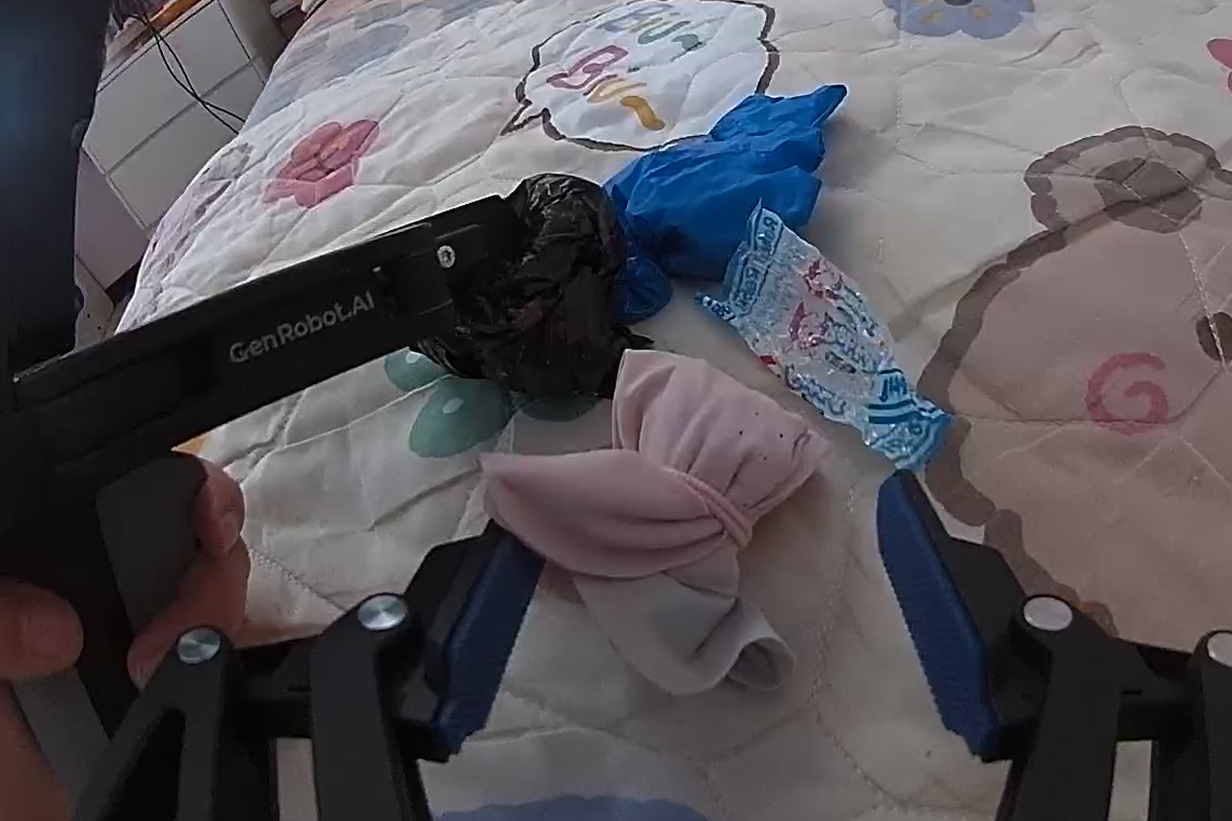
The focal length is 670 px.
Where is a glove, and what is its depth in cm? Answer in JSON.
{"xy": [723, 195], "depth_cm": 19.6}
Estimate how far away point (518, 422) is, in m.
0.183
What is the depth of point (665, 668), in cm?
11.0
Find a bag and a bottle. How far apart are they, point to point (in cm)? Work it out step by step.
Bag: pixel (550, 292), depth ≈ 16.2 cm
Bottle: pixel (831, 336), depth ≈ 16.5 cm
Gap across the image ≈ 7.1 cm
Depth gap = 16.5 - 16.2 = 0.3 cm
Total distance = √(gap across the image² + depth gap²) = √(7.1² + 0.3²) = 7.1 cm
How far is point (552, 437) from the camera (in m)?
0.177
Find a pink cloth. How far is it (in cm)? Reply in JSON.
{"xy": [669, 508], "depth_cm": 11.8}
